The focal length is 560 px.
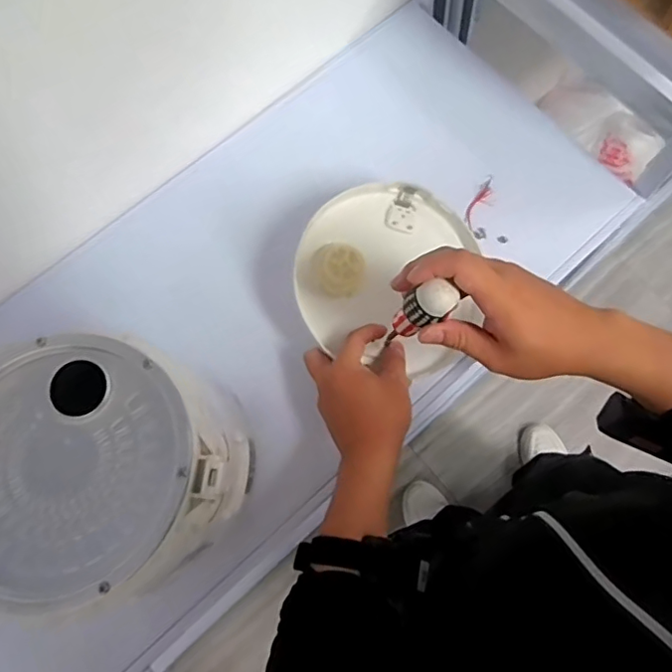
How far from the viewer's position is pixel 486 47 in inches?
54.47

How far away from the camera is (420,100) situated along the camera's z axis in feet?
2.530

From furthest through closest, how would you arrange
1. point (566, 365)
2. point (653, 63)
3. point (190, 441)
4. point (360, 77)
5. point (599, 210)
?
point (360, 77) → point (599, 210) → point (653, 63) → point (190, 441) → point (566, 365)

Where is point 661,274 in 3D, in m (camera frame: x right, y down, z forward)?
(1.177, -0.221, 1.902)

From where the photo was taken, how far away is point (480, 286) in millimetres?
373

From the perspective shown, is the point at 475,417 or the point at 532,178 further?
the point at 475,417

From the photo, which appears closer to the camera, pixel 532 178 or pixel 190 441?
pixel 190 441

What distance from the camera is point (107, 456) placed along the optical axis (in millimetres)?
437

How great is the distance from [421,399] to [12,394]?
1.266m

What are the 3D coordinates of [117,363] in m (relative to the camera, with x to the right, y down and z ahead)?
(-0.164, 0.019, 0.447)

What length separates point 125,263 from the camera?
79.0 centimetres

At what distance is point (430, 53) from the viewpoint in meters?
0.750

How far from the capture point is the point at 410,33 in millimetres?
753

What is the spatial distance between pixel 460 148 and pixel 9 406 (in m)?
0.623

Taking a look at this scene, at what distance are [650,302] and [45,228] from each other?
60.76 inches

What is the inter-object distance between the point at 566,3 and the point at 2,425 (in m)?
0.696

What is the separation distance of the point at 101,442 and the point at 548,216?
0.609 m

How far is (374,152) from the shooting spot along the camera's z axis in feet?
2.623

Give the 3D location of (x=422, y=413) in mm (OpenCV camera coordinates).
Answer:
(257, 218, 1610)

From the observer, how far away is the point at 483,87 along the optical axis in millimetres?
735

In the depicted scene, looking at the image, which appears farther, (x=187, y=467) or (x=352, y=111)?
(x=352, y=111)

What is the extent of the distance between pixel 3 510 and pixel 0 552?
0.029 metres

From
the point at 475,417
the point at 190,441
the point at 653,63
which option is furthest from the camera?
the point at 475,417
